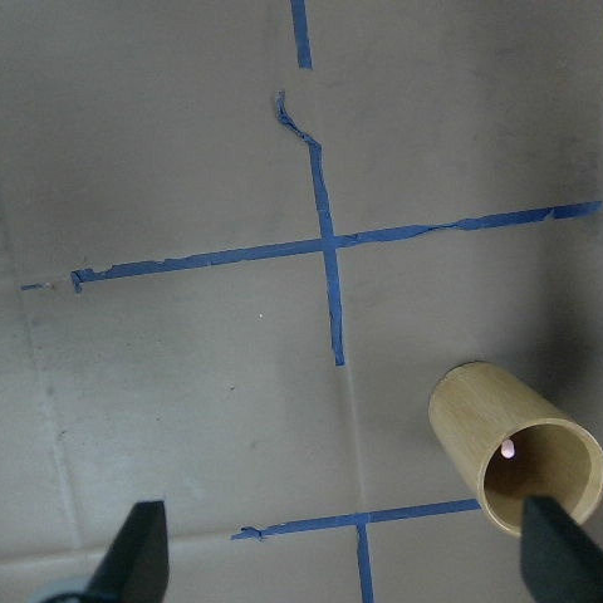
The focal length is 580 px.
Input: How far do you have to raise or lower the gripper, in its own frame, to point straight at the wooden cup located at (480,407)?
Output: You'd move 0.04 metres down.
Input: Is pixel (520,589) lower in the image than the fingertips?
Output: Yes.
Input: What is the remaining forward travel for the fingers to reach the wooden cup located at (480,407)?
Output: 0.24 metres ahead.
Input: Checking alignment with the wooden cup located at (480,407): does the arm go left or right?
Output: Right, judging by the image.
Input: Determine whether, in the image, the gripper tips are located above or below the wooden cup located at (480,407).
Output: In the image, the gripper tips are below the wooden cup located at (480,407).
